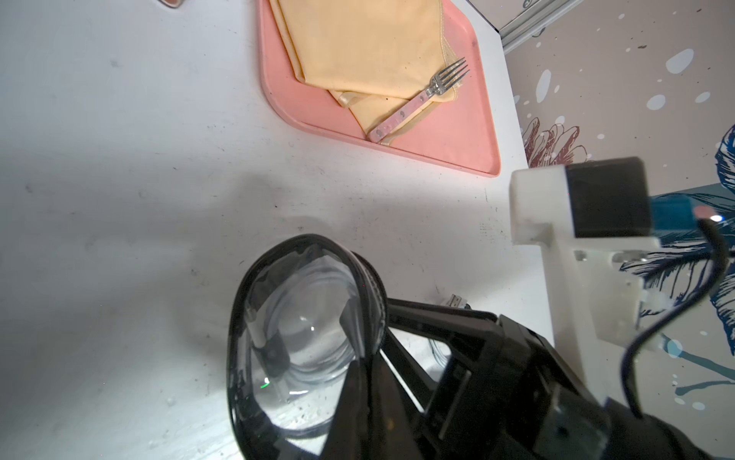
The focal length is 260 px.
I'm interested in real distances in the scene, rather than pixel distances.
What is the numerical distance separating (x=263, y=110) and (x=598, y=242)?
209 mm

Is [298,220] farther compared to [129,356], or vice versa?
[298,220]

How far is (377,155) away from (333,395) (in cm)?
19.9

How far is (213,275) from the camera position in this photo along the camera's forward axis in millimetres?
153

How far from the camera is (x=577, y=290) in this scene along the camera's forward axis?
0.101 metres

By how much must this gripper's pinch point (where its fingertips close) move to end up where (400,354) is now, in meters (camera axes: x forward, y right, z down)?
(0.060, 0.020, 0.022)

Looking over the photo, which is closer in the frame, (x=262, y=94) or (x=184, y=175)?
(x=184, y=175)

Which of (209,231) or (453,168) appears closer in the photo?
(209,231)

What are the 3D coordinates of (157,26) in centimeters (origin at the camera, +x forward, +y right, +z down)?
(15.8, -12.8, -11.4)

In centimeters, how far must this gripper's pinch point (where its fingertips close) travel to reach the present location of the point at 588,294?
10.0

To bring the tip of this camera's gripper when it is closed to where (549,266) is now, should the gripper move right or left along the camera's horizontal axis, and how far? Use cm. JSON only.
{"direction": "right", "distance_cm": 8.2}

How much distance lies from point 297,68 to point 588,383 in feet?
0.780

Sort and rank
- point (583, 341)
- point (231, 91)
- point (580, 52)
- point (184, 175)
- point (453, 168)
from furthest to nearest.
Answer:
point (580, 52) > point (453, 168) > point (231, 91) > point (184, 175) > point (583, 341)

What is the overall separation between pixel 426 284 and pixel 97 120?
26.9cm

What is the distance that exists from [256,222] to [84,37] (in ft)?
0.407

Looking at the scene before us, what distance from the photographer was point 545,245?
116mm

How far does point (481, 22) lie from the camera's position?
1.717 feet

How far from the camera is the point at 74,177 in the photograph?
4.89 inches

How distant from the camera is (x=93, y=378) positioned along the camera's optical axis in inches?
4.59

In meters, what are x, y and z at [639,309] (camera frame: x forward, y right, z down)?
(0.105, 0.111, 0.032)

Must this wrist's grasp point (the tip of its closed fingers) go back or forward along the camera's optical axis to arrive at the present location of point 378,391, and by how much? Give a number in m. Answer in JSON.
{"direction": "back", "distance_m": 0.019}

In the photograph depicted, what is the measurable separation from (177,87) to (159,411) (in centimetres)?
17.0

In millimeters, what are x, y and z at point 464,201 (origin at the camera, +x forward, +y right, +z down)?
(356, 136, -30)

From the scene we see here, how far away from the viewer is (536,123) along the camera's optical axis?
1.992 feet

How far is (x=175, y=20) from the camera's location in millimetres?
165

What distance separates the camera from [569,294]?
102mm

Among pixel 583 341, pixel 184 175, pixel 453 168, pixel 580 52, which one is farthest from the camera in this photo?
pixel 580 52
